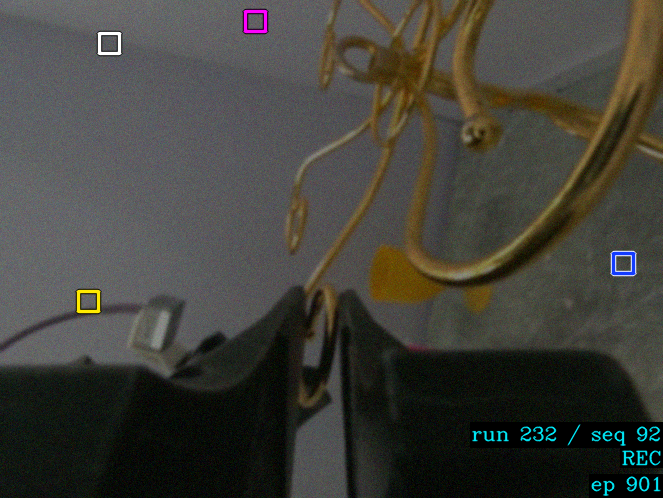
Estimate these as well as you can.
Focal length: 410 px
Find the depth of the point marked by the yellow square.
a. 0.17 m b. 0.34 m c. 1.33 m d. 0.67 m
d. 0.67 m
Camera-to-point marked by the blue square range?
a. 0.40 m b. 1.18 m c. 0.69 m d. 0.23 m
a. 0.40 m
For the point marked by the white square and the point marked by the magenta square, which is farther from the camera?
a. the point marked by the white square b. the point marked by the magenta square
a. the point marked by the white square
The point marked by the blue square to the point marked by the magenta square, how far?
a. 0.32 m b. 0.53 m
b. 0.53 m
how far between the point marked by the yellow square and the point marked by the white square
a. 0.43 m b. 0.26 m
a. 0.43 m
